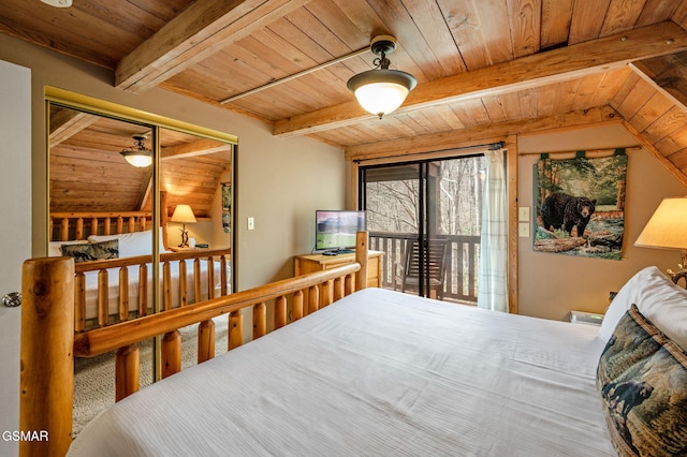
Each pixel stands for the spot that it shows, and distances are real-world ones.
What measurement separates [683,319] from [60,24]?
287 centimetres

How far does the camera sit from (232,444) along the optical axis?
2.54ft

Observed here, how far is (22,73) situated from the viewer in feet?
4.80

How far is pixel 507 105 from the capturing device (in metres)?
2.59

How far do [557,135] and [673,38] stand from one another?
147 cm

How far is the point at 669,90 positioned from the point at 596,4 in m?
0.70

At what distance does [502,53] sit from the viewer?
176cm

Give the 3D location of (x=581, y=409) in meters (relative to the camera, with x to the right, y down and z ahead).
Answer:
(0.74, 0.56, 0.91)

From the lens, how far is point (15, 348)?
55.3 inches

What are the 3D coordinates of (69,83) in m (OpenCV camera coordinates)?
(-1.65, -0.88, 1.76)

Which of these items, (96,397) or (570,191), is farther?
(570,191)

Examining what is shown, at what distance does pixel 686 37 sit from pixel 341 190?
3.26m

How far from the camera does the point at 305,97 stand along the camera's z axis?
2455 millimetres

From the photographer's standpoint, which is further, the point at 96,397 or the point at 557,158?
the point at 557,158

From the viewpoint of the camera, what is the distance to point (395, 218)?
13.8 feet

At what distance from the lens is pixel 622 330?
103cm

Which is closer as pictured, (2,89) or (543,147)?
(2,89)

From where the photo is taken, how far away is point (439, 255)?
393 cm

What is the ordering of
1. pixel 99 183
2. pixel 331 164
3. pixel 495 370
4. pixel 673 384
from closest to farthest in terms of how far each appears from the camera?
pixel 673 384, pixel 495 370, pixel 99 183, pixel 331 164

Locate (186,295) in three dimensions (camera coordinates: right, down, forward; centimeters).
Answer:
(-129, 55, 240)

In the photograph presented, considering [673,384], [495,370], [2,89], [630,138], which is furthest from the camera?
[630,138]

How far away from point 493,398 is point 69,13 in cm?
250

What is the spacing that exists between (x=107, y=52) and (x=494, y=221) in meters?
3.47
